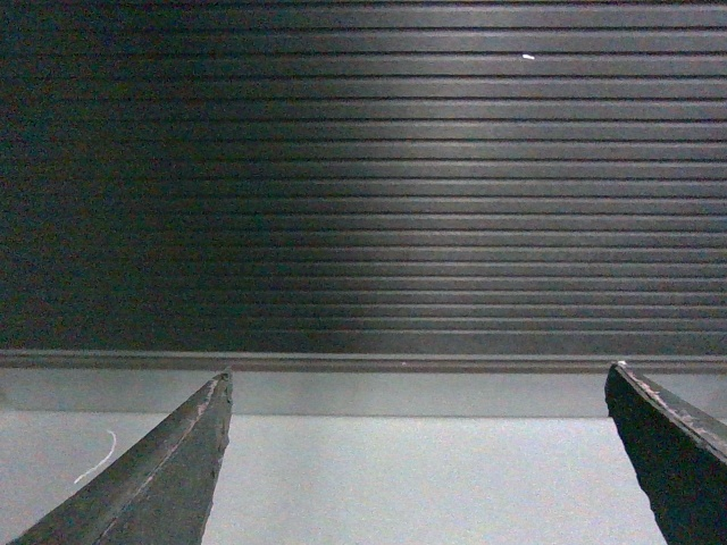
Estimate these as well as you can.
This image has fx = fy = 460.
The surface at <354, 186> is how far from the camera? 55.5 cm
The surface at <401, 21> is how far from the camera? 47.4 cm
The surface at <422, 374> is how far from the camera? 68.6 cm
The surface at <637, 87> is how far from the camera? 50.1 cm
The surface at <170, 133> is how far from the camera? 52.4 cm
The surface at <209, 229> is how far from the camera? 58.4 cm
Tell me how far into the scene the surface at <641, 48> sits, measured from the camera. 48.4 cm
